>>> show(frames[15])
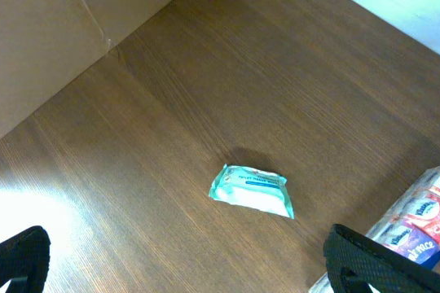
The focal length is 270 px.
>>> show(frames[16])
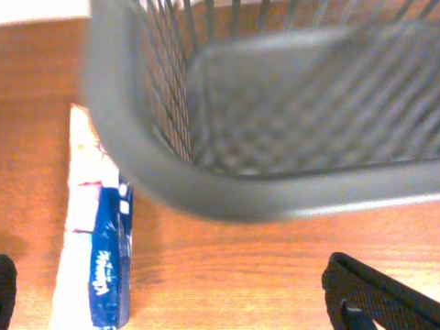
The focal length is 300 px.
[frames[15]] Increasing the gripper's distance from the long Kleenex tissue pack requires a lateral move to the left.
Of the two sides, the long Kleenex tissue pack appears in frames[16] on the left.
